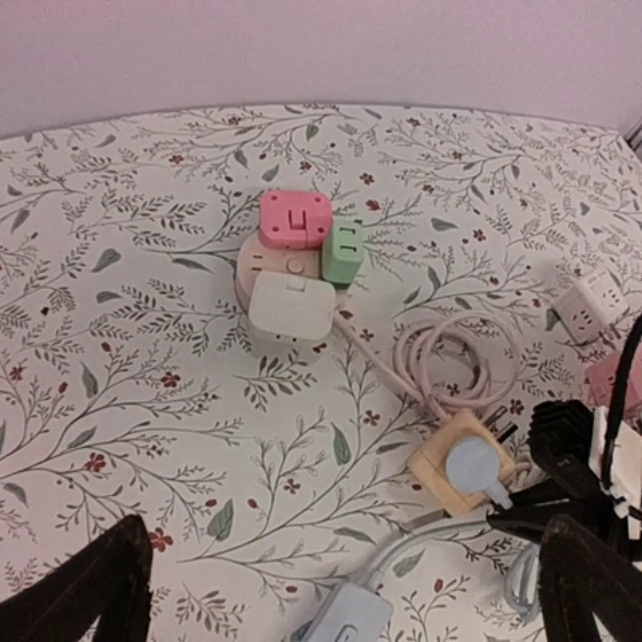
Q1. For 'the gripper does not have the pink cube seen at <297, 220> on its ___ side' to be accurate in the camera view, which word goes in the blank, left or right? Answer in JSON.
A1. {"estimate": "right"}

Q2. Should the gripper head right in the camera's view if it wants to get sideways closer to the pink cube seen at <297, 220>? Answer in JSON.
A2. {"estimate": "no"}

